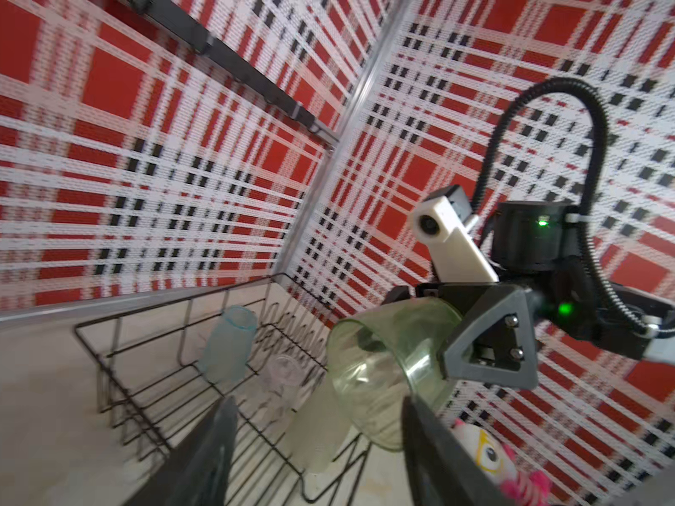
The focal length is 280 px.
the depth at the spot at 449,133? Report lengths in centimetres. Roughly 73.7 centimetres from the viewpoint.
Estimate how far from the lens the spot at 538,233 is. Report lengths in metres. The depth is 0.272 metres.
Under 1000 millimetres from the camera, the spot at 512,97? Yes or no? yes
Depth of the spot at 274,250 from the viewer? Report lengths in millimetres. 911 millimetres, roughly.
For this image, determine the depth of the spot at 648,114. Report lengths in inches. Its depth is about 23.2 inches.
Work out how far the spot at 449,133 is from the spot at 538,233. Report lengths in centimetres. About 54.4 centimetres, straight-line.
